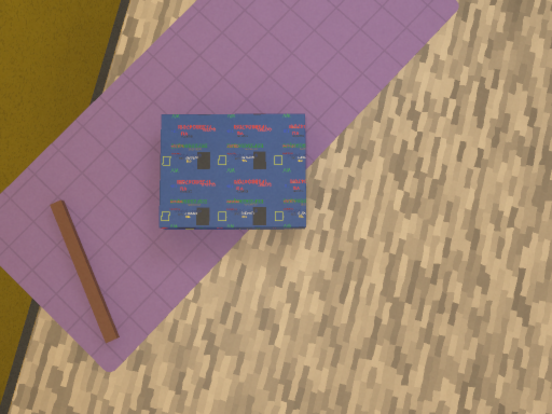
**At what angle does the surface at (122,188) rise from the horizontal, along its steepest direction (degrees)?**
0 deg

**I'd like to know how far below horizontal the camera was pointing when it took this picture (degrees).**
84 deg

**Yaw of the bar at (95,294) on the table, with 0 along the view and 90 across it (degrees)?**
25 deg

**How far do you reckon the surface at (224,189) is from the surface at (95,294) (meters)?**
0.21 meters

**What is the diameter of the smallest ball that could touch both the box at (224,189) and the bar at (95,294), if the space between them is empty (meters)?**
0.11 meters

